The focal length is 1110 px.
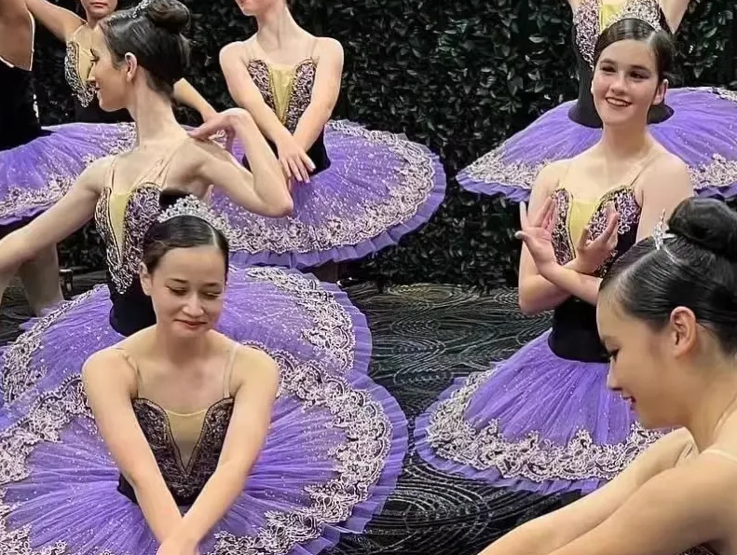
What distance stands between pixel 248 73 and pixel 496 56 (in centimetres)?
172

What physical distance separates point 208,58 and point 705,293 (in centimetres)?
467

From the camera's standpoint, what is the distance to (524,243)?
2.30m

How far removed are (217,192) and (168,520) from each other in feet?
5.14

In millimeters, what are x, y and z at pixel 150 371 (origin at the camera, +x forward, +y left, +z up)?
(2299, 437, -191)

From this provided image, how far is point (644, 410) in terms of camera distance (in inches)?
53.4

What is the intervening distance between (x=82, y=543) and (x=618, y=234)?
49.7 inches

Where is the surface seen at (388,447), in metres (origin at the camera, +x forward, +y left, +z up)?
(2.45, -0.04, -0.37)

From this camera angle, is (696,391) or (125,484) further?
(125,484)

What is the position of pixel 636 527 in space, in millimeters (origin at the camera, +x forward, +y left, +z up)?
(1225, -302, -282)

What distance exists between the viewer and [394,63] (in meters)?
5.26

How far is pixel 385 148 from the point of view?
3.81 meters

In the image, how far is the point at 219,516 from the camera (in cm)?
212

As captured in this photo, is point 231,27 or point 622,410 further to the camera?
point 231,27

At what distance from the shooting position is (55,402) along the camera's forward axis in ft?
8.74

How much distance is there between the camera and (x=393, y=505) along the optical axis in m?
3.01

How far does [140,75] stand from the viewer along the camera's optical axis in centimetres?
267

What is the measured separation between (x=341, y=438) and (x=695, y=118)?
149 cm

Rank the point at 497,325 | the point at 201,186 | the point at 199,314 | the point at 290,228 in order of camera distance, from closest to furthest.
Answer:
the point at 199,314 < the point at 201,186 < the point at 290,228 < the point at 497,325

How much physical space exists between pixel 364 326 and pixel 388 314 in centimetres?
221

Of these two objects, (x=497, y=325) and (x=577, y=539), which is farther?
(x=497, y=325)

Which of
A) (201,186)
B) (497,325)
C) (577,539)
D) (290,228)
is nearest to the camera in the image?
(577,539)

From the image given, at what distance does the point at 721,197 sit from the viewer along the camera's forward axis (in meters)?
3.03
